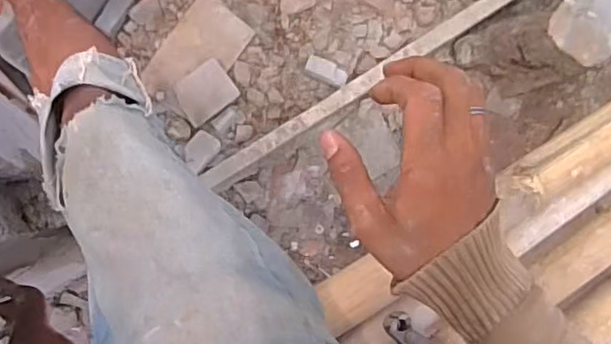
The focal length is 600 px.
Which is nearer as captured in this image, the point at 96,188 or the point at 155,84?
the point at 96,188

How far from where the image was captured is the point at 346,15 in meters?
2.696

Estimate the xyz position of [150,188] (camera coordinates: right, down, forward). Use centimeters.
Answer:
(-13.8, 1.5, 52.2)

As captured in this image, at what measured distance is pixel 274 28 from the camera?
103.51 inches

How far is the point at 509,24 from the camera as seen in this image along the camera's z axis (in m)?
2.654

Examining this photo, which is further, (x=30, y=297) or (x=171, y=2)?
(x=171, y=2)

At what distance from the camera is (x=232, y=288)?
1.537 feet

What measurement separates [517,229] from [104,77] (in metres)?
0.454

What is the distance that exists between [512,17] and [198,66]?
1330 mm

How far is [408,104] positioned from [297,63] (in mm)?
2336

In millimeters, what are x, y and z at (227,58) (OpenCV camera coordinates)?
(-337, -473, 2569)

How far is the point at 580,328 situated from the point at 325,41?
2.153 meters

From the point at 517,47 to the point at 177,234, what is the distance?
2.407 metres

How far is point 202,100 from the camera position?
8.257 feet

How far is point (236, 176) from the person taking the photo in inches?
101.75

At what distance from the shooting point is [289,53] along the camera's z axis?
104.06 inches

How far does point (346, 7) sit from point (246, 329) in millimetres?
2396

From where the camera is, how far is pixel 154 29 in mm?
2544

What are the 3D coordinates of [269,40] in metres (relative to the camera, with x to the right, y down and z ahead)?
(-0.160, -0.554, 2.620)

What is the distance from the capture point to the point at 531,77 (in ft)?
8.633

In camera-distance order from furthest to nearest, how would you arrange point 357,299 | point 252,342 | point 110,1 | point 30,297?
point 110,1 > point 30,297 > point 357,299 > point 252,342

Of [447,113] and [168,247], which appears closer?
[447,113]

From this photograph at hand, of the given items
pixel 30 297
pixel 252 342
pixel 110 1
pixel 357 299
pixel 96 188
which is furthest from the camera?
pixel 110 1
